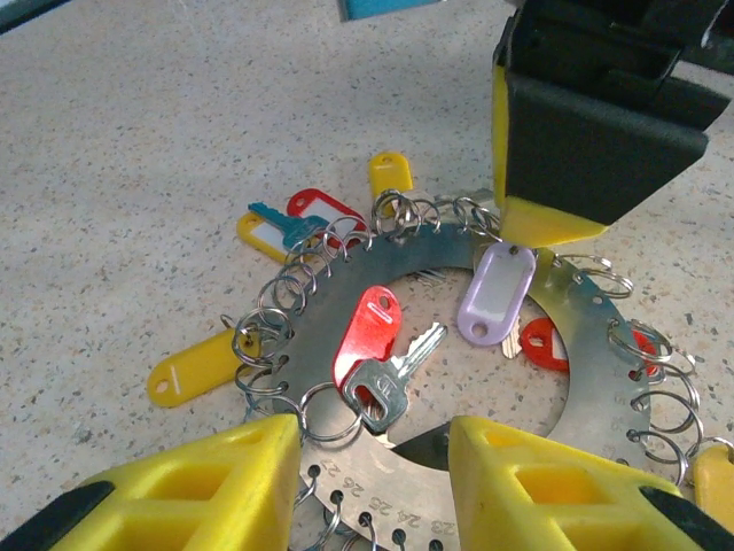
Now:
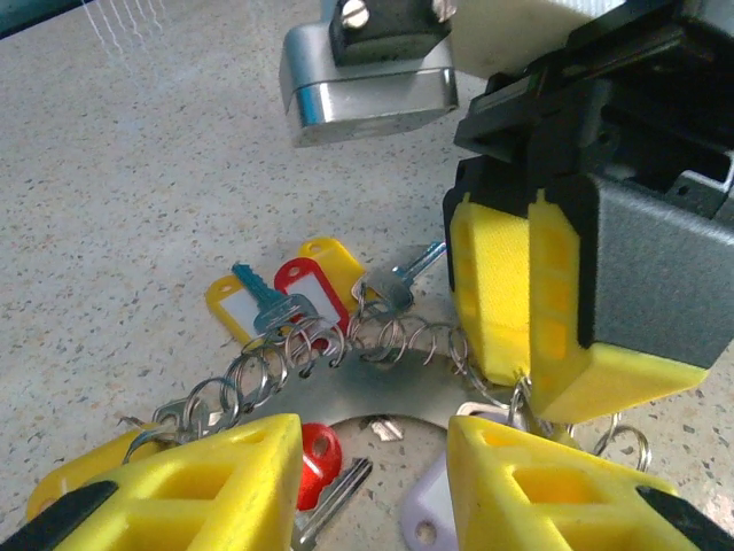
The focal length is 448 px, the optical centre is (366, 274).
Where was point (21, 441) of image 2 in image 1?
[135, 337]
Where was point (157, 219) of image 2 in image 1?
[233, 164]
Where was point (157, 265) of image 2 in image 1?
[235, 203]
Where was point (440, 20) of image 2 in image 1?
out of view
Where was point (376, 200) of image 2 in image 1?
[429, 152]
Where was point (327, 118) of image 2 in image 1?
moved
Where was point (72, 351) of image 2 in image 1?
[168, 271]
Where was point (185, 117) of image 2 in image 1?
[253, 71]
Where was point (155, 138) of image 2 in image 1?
[227, 90]
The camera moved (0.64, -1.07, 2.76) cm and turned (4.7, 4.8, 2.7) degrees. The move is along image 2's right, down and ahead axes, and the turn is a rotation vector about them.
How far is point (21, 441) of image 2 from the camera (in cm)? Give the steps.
In image 1: (135, 337)
Lens distortion: small
Without the rotation = (135, 337) rotated by (-4.7, -4.8, -2.7) degrees = (85, 392)
Shift in x = 85 − 21 = 64 px
Pixels from centre = 85 − 366 = -281 px
Depth = (focal length × move right − pixels from centre × move ahead) ÷ shift = (448 × 0.64 − (-281) × 2.76) ÷ 64 = (286.72 − (-775.56)) ÷ 64 = 1062.28 ÷ 64 = 16.6 cm
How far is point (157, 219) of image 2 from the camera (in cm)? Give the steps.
In image 1: (233, 164)
Lens distortion: small
Without the rotation = (233, 164) rotated by (-4.7, -4.8, -2.7) degrees = (189, 207)
Shift in x = 189 − 157 = 32 px
Pixels from centre = 189 − 366 = -177 px
Depth = (focal length × move right − pixels from centre × move ahead) ÷ shift = (448 × 0.64 − (-177) × 2.76) ÷ 32 = (286.72 − (-488.52)) ÷ 32 = 775.24 ÷ 32 = 24.2 cm
